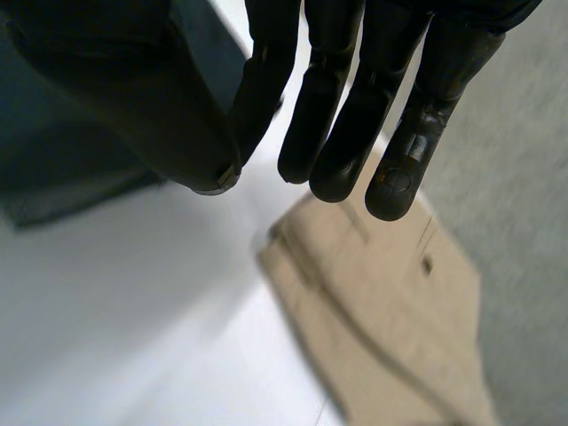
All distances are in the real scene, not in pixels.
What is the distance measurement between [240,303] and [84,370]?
96mm

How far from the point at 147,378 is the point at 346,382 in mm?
131

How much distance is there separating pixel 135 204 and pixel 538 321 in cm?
76.6

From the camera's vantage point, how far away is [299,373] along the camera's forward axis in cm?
23.4

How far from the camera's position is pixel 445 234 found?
0.393m

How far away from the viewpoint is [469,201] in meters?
0.632

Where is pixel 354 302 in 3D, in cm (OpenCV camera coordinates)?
(5.3, 6.6, 25.1)

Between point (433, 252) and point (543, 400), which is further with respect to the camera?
point (543, 400)

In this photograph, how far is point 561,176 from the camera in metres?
0.557

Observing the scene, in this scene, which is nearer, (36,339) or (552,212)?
(36,339)

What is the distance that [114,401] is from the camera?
0.506 ft

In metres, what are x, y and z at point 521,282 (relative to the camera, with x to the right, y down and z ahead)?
(0.449, 0.135, 0.647)

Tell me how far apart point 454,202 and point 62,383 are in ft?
2.149

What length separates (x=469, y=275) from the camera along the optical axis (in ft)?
1.287

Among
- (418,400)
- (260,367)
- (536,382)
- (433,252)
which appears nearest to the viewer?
(260,367)

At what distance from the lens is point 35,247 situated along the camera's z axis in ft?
0.520

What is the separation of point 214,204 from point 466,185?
536mm

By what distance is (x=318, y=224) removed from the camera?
25.1cm

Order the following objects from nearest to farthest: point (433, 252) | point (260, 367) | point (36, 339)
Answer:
point (36, 339), point (260, 367), point (433, 252)

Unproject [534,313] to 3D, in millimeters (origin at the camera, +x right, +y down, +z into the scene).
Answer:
(483, 197, 659)

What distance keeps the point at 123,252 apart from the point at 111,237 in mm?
10

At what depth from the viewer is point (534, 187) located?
57.9 cm

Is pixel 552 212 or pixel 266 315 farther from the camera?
pixel 552 212
